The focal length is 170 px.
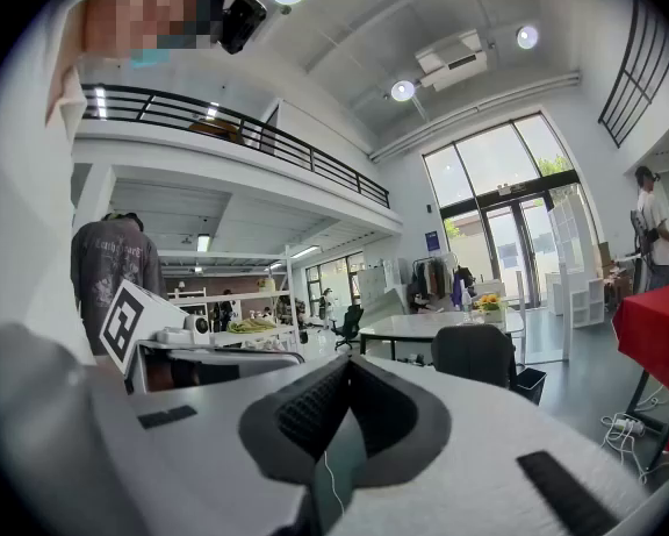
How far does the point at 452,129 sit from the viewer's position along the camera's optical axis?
3270mm

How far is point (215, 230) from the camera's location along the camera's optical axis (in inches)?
130.64

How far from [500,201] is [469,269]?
1.758 meters

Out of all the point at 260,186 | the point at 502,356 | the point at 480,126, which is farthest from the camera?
the point at 480,126

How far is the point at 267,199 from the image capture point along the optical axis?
2237 millimetres

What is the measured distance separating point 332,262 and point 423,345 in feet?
14.714

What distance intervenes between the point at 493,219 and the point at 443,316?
362.0cm

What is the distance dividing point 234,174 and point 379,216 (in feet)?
9.645

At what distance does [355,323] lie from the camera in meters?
3.819

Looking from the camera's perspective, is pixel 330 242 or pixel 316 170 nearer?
pixel 316 170

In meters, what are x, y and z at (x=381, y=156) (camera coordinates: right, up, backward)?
(1.344, 3.299, -4.555)

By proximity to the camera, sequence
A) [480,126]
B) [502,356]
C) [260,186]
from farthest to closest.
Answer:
1. [480,126]
2. [260,186]
3. [502,356]

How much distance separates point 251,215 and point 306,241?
1.604 meters

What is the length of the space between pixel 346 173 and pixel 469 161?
10.490 feet

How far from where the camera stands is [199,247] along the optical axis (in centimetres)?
311.0

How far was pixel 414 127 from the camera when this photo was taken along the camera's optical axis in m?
3.802

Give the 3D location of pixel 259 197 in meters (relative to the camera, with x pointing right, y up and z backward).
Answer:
(-0.992, 0.927, -2.146)

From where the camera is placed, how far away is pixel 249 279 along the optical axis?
6.069 metres

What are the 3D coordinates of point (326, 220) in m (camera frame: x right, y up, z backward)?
(-0.170, 1.034, -3.739)

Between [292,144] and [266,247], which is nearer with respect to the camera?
[292,144]

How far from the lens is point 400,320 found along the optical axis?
1.579m

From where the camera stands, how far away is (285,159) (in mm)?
2698

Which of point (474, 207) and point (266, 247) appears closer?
point (474, 207)
